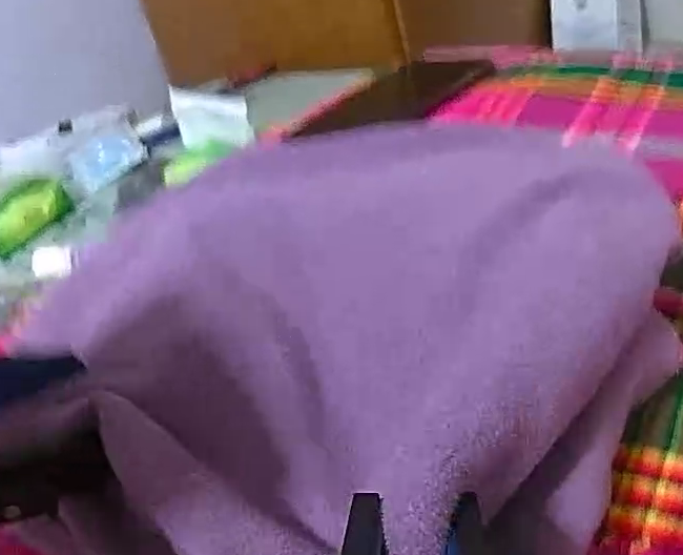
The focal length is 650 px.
The spot at pixel (397,7) lies at roughly 959 millimetres from the camera.
Seen from the camera, the spot at pixel (49,1) lies at a depth of 1326 millimetres.
From the camera, the spot at pixel (6,103) is more distant than the spot at pixel (497,394) by 1195 millimetres.
Of the spot at pixel (540,23) and the spot at pixel (639,454), the shallower in depth is the spot at pixel (639,454).
In camera coordinates, the spot at pixel (646,45) has a depth of 1177 millimetres.
The straight-line distance between the spot at pixel (497,394) and the spot at pixel (639,454) is 68 millimetres.
